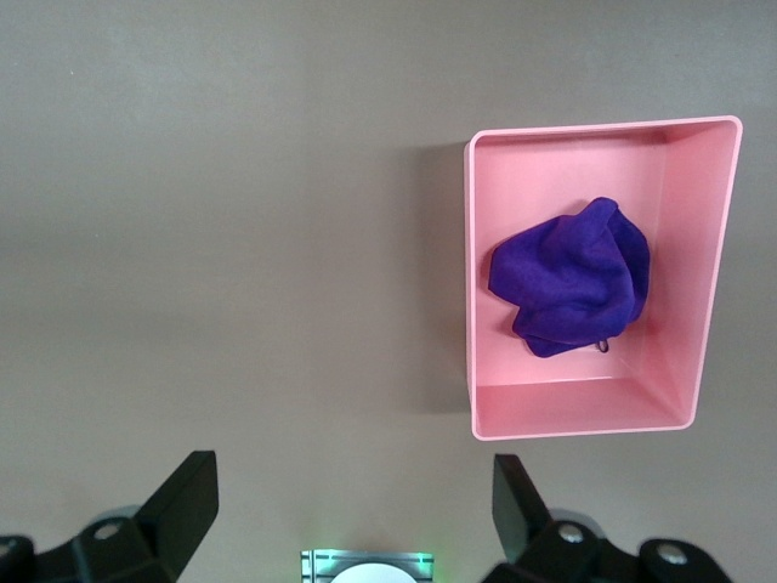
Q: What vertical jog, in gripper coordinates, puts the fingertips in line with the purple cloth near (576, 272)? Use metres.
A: In the gripper frame, the vertical correction needed to align with the purple cloth near (576, 272) is 0.042 m up.
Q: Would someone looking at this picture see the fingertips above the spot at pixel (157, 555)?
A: Yes.
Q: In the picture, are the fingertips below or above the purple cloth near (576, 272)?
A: The fingertips appear below the purple cloth near (576, 272) in the picture.
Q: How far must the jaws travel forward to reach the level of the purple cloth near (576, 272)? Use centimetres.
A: The gripper's remaining advance to be level with the purple cloth near (576, 272) is 35.1 cm.
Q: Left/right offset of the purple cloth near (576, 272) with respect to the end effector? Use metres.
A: Taken left-right from the claw, the purple cloth near (576, 272) is located 0.215 m right.
